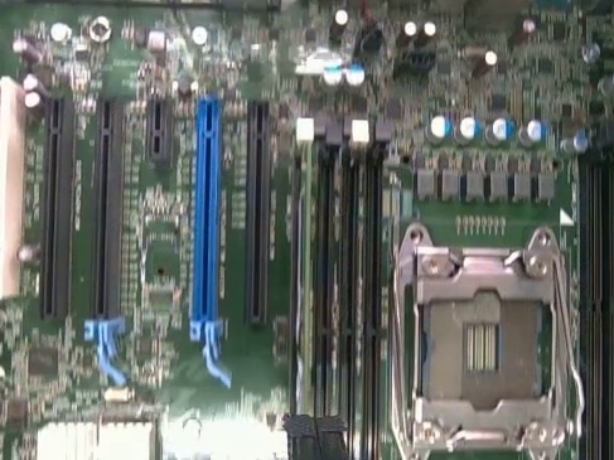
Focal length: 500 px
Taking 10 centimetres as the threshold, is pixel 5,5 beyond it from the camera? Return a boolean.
true

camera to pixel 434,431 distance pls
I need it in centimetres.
Maybe 20.4 centimetres.

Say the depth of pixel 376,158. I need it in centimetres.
Depth: 20.5 centimetres.

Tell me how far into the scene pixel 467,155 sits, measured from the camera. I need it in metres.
Close to 0.217 metres.

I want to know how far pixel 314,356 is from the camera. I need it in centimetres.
20.4 centimetres or so.

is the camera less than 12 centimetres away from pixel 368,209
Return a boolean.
false

